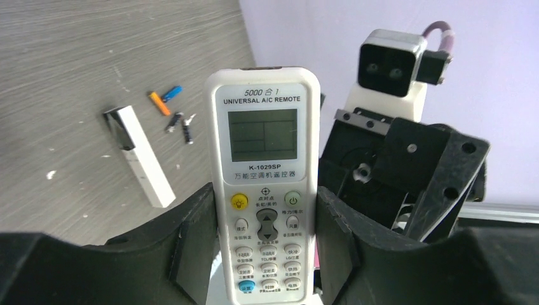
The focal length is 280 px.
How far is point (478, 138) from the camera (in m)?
0.170
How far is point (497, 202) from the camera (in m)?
0.695
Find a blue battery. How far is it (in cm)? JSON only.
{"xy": [171, 94], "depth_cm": 44.0}
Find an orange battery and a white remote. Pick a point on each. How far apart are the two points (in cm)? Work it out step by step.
Orange battery: pixel (154, 96), depth ~ 40.8 cm
White remote: pixel (262, 100), depth ~ 11.5 cm
Difference in the image plane ~ 18.0 cm
Depth difference = 40.8 - 11.5 = 29.3 cm
Straight-line distance = sqrt(difference in the image plane**2 + depth difference**2) = sqrt(18.0**2 + 29.3**2) = 34.4 cm
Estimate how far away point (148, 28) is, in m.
0.410
